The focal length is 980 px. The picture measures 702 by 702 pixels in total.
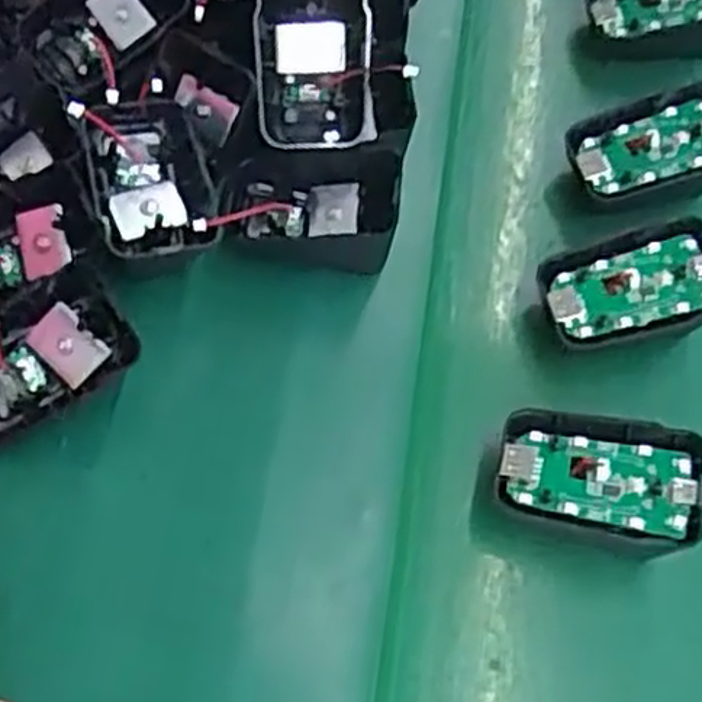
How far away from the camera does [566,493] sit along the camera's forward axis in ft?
1.164

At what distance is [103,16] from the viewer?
0.402 m

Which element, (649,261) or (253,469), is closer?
(253,469)

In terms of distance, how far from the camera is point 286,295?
1.266 ft

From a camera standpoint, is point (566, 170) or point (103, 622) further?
point (566, 170)

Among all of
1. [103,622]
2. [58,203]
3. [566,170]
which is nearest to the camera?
[103,622]

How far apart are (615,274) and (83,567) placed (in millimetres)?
234

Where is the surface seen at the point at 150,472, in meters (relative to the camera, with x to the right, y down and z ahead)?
(-0.072, 0.043, 0.349)

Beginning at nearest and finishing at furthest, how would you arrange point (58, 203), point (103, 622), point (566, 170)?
point (103, 622) → point (58, 203) → point (566, 170)

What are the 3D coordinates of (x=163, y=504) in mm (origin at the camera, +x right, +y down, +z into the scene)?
(-67, 54, 344)

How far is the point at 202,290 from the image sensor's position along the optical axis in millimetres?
384

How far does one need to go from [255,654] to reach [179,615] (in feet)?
0.094

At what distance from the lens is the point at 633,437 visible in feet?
1.185

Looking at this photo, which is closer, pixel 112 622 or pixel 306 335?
pixel 112 622

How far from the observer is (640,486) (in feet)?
1.161

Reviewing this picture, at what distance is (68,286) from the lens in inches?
13.68

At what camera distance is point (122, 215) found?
14.59 inches

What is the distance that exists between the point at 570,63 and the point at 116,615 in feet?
1.117

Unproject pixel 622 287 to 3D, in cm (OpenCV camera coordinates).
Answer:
(10.8, -2.6, 39.7)

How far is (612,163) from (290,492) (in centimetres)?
20.3

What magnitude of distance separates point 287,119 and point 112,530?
17.9 centimetres

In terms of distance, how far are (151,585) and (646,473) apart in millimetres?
177

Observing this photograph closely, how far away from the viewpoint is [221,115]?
394mm
